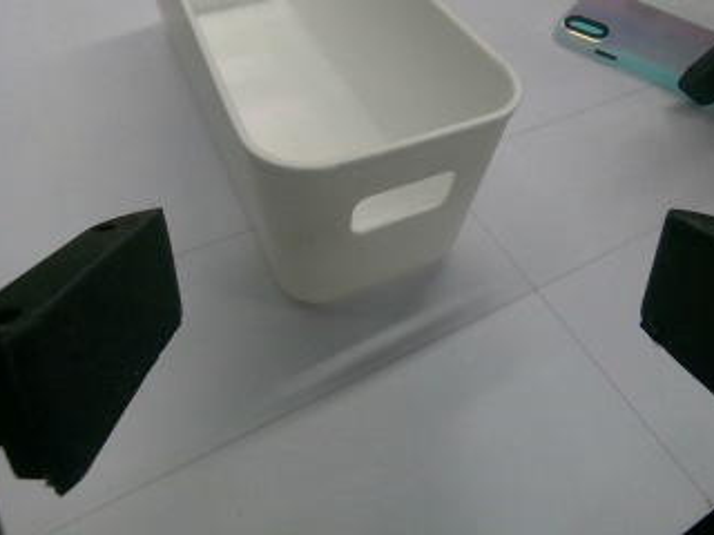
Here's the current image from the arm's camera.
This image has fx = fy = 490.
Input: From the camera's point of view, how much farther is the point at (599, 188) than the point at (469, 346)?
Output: The difference in camera distance, the point at (599, 188) minus the point at (469, 346), is 0.056 meters.
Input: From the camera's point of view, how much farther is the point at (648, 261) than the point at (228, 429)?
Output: The difference in camera distance, the point at (648, 261) minus the point at (228, 429), is 0.051 meters.
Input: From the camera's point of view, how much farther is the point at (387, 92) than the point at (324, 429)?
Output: The difference in camera distance, the point at (387, 92) minus the point at (324, 429), is 0.068 meters.
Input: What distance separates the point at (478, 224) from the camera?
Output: The point at (478, 224) has a depth from the camera of 0.250 meters.
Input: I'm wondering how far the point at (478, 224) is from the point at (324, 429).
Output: Measured in 3D, the distance from the point at (324, 429) to the point at (478, 224) is 0.130 meters.
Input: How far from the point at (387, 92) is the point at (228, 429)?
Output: The direct distance between the point at (228, 429) and the point at (387, 92) works out to 0.183 meters.
